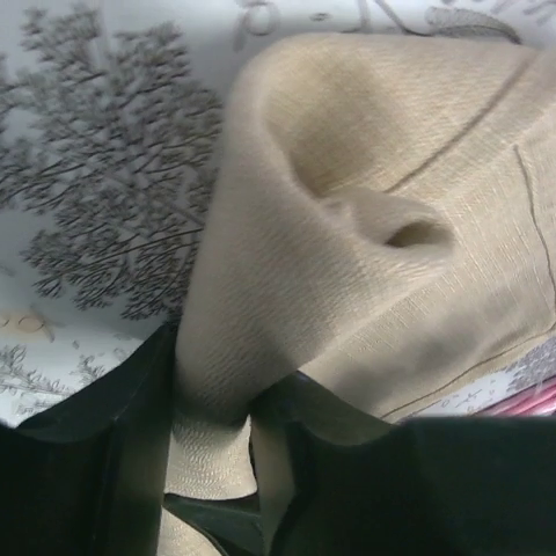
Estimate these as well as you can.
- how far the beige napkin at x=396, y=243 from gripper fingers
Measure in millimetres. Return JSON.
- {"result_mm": 72}
